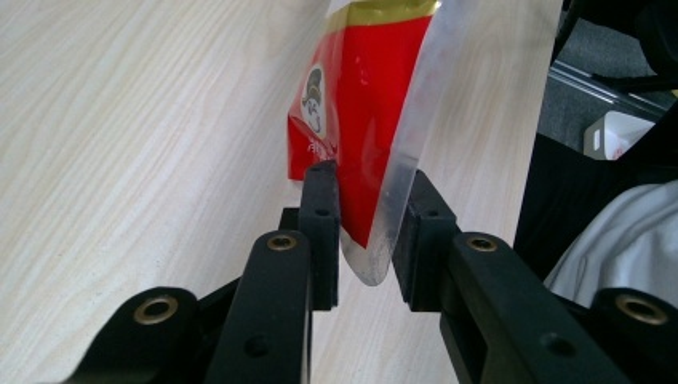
Judging by depth only, is the spot at pixel [435, 367] nearer to the viewer than the spot at pixel [638, 199]?
Answer:
Yes
I wonder if the spot at pixel [202, 186] is further away from the camera than the spot at pixel [470, 120].
Answer:
No
Which one is deeper in the image, the spot at pixel [539, 109] or the spot at pixel [61, 69]?
Answer:
spot at pixel [539, 109]
Tell me how far into the scene the spot at pixel [584, 31] sits, measured from the camera. Use centimetres.
Answer:
128.5
Between the spot at pixel [61, 69] and the spot at pixel [539, 109], what's the distance, in centimetres?
Answer:
40.8
